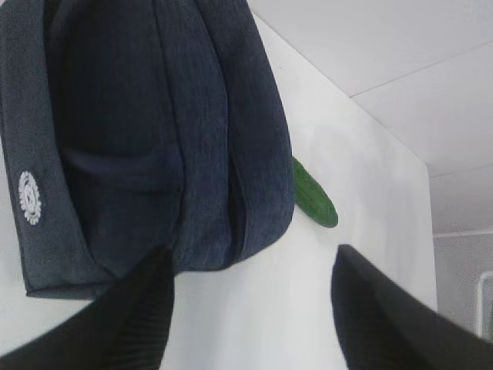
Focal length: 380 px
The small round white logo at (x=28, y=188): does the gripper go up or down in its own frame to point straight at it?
down
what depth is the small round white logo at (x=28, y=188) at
about 0.244m
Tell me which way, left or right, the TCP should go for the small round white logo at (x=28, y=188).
left
